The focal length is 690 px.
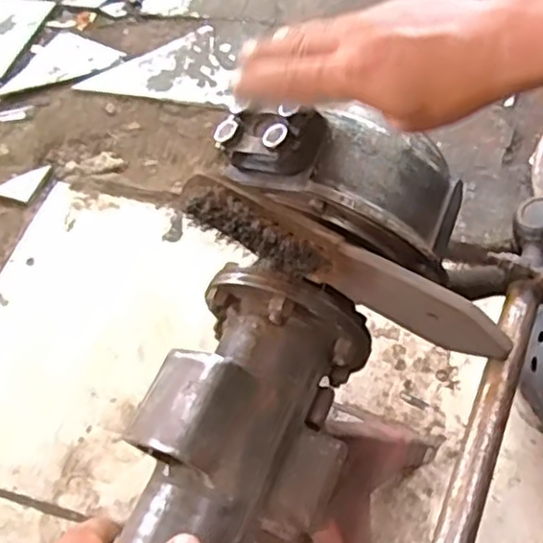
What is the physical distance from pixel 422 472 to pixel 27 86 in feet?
2.653

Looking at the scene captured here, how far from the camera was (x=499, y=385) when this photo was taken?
0.414m

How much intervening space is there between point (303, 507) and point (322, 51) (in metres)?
0.288

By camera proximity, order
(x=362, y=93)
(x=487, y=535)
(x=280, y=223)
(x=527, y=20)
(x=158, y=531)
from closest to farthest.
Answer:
(x=527, y=20), (x=362, y=93), (x=158, y=531), (x=280, y=223), (x=487, y=535)

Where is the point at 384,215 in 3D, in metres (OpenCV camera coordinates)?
(0.075, -0.037, 0.456)

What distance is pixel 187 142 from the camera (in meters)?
1.012

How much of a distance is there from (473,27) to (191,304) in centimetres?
58.1

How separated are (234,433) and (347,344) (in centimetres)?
9.6

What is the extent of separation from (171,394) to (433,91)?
23.8 centimetres

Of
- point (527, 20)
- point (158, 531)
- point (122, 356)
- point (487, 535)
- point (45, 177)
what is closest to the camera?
point (527, 20)

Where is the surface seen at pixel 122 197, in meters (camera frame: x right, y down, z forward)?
(-0.201, -0.102, 0.967)

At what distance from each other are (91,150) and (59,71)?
0.531 ft

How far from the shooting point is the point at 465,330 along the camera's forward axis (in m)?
0.414

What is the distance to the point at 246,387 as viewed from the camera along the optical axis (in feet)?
1.439

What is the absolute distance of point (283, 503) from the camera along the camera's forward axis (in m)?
0.455

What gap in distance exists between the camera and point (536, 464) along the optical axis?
2.305 ft

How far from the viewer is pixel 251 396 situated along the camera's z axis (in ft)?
1.452

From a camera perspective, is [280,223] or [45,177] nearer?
[280,223]

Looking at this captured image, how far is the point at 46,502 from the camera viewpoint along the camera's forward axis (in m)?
0.780

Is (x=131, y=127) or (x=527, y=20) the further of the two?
(x=131, y=127)

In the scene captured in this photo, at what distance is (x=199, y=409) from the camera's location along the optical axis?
0.421 metres

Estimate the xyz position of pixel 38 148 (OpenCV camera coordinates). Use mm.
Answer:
(-336, -181, 1040)
